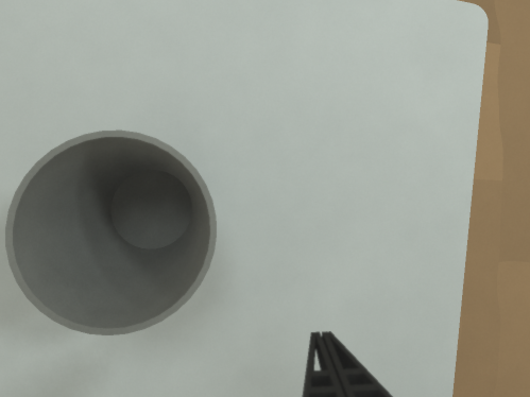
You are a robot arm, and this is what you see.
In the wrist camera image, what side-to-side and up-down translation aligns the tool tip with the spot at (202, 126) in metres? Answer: 0.054 left; 0.043 up
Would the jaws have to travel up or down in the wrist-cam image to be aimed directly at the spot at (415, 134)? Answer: up
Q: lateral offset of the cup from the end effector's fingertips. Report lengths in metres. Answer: 0.115 left
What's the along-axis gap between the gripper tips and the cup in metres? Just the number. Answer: 0.125
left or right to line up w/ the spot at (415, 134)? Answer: right
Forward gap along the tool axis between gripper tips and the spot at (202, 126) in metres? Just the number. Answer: 0.164
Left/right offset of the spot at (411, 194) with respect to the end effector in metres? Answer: 0.113 right
